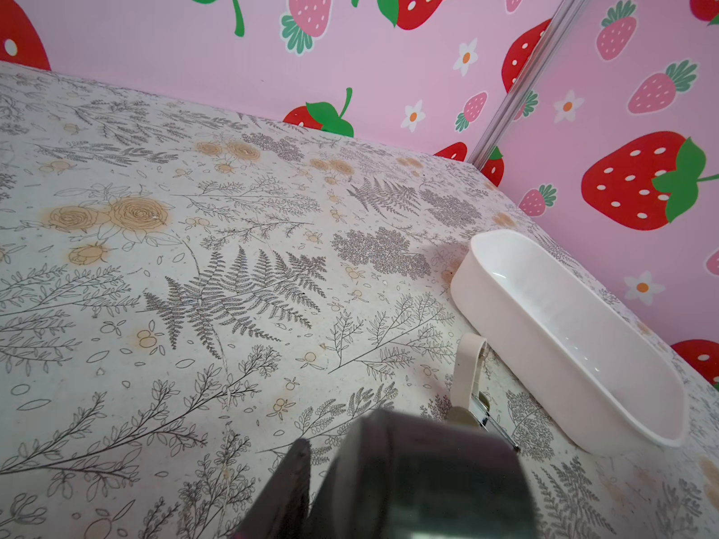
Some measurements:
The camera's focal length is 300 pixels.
In the depth comparison of the beige stapler at <465, 369> and the surface at <401, 217>, the closer one is the beige stapler at <465, 369>.
The surface at <123, 453> lies at roughly 16 centimeters from the camera.
The surface at <531, 57> appears at a camera distance of 72 centimeters.
From the lens, the surface at <514, 355> is about 29 centimeters away.
In this image, the depth of the surface at <697, 65> is roughly 51 centimeters.
The surface at <467, 491> has a depth from the camera of 5 centimeters.
From the viewpoint of this photo, the surface at <277, 276> is 28 centimeters away.
